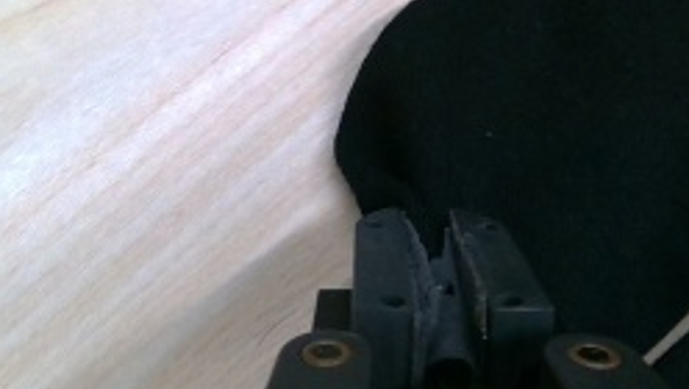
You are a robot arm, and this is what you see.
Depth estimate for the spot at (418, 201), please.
10.3 cm
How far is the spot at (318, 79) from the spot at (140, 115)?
3.4 cm
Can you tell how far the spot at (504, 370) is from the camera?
7.1 cm
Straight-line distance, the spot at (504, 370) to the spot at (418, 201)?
3.8 cm
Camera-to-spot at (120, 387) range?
10.2 cm
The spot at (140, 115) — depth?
11.4 cm
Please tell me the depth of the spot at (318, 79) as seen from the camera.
12.2 cm
